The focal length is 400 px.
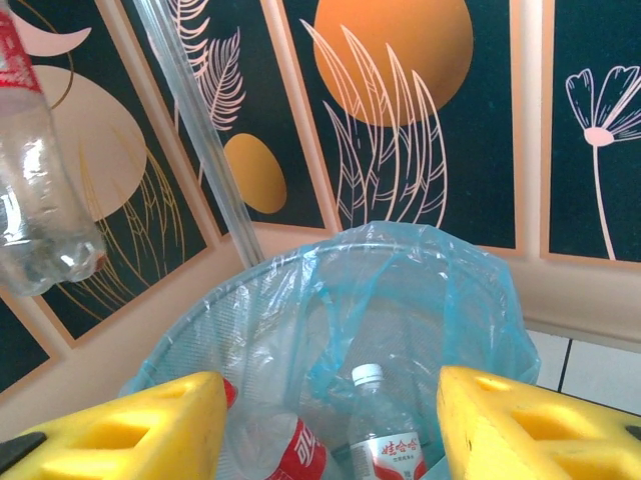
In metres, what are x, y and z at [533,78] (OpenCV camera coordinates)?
(0.243, -0.189, 0.448)

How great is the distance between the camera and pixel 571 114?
445mm

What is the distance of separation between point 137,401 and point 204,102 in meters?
0.80

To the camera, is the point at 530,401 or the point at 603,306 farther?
the point at 603,306

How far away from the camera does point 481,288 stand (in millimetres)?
275

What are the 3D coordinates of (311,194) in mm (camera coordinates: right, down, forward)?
(-16, -95, 758)

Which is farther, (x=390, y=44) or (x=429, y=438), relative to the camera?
(x=390, y=44)

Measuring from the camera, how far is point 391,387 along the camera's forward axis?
1.361 ft

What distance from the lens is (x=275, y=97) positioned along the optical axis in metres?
0.68

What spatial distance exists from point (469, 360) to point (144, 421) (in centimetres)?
28.7

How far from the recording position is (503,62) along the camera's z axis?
1.498 ft

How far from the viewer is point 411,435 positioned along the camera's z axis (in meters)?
0.37

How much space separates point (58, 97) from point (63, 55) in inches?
2.63

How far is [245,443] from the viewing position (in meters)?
0.33

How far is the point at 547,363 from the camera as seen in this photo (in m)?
0.53

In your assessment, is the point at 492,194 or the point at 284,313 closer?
the point at 284,313

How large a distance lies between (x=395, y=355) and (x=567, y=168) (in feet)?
1.03

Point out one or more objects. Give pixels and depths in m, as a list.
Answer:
- white-capped bottle (385, 440): 0.362 m
